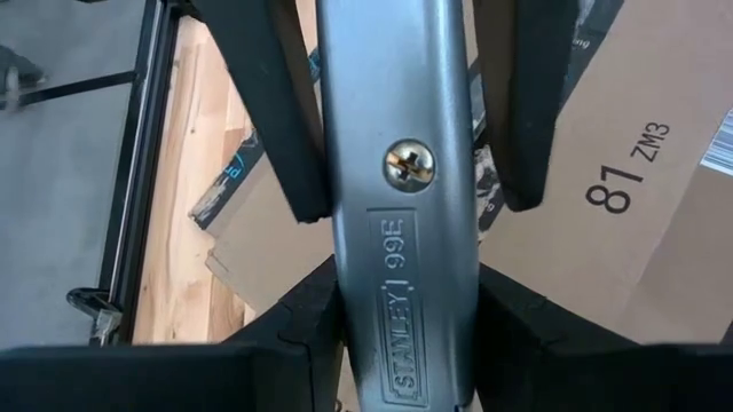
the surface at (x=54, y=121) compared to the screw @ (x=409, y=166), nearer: the screw @ (x=409, y=166)
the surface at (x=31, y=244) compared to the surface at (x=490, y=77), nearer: the surface at (x=490, y=77)
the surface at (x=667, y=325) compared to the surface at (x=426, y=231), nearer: the surface at (x=426, y=231)
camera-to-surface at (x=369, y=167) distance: 0.07 m
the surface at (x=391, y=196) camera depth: 0.07 m
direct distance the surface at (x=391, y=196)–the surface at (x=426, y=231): 0.01 m
